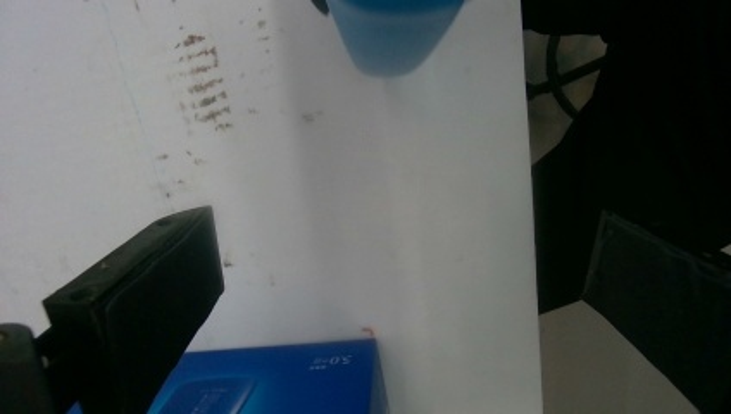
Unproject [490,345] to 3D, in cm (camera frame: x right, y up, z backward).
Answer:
(10.9, -12.1, -32.2)

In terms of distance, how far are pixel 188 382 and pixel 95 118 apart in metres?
0.226

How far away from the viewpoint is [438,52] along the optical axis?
26.7cm

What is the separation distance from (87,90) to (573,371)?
4.244ft

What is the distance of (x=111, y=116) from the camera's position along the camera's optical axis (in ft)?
0.972

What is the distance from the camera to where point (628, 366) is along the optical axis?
3.556 feet

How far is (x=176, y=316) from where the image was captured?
0.075 meters

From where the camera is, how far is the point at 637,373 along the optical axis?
108.9 centimetres

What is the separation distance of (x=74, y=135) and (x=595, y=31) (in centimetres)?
53.0

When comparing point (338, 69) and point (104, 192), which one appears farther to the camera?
point (104, 192)

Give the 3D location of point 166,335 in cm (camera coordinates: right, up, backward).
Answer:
(-3.8, -2.5, -7.2)

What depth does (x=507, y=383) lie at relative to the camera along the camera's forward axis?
1.081 ft

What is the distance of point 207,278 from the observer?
0.087 metres

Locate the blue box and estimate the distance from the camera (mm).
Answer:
(278, 382), 289 mm

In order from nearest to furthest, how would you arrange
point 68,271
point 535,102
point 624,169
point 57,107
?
1. point 57,107
2. point 68,271
3. point 624,169
4. point 535,102

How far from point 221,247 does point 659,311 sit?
0.998ft

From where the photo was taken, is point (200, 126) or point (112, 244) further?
point (112, 244)

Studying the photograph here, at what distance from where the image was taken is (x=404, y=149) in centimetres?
28.6
